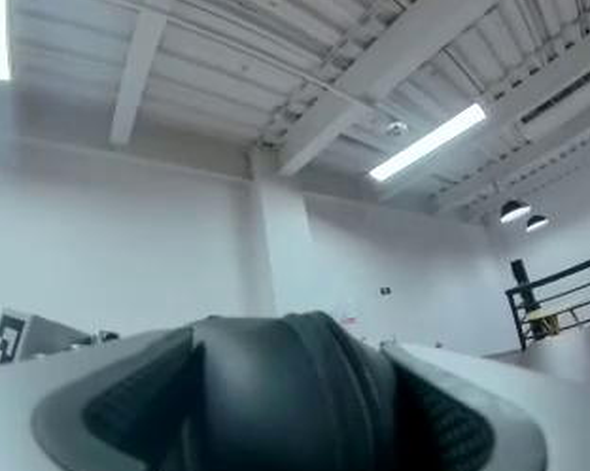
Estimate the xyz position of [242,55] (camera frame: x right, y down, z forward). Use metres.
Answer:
(-0.401, -1.370, 1.892)

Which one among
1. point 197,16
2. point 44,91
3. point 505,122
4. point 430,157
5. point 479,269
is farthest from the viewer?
point 479,269

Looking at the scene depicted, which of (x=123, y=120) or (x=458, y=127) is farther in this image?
(x=458, y=127)

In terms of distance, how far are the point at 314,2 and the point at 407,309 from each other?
3739 mm

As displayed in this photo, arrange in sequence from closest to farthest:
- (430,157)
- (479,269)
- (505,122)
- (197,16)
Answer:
(197,16) → (505,122) → (430,157) → (479,269)

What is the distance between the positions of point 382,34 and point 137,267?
2.666m

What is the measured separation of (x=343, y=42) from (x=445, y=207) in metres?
4.286

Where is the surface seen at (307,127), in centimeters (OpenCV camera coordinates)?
(12.0, -101.5, 255.6)

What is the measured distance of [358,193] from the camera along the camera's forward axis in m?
3.994

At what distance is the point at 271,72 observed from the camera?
6.907 feet

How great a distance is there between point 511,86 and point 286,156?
2.782 meters

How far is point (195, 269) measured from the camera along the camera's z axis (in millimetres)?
2381

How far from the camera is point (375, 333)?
10.941 feet

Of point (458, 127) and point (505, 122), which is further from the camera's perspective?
point (505, 122)

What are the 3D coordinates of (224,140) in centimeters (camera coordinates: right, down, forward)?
(-75.9, -99.5, 285.4)

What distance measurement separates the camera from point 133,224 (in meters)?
2.162

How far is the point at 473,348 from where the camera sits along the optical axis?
452.1 centimetres

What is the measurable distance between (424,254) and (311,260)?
262.6cm

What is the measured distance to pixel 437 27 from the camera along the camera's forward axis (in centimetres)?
146.3

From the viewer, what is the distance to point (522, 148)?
398.5 centimetres

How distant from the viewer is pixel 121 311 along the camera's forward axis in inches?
76.18

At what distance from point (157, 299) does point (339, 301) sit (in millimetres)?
1906

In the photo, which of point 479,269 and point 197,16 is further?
point 479,269
